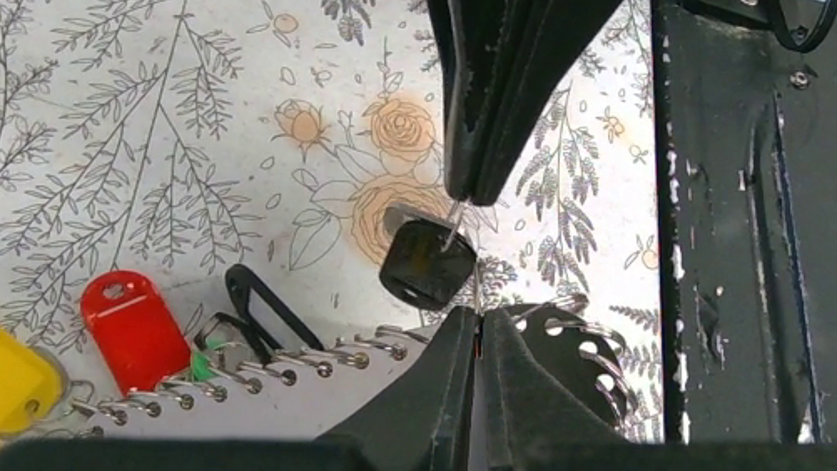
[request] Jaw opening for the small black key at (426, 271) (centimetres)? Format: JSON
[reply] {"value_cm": 2.4}
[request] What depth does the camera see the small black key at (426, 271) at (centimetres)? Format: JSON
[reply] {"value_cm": 18.9}
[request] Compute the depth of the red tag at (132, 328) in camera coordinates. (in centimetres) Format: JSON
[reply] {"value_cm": 19.5}
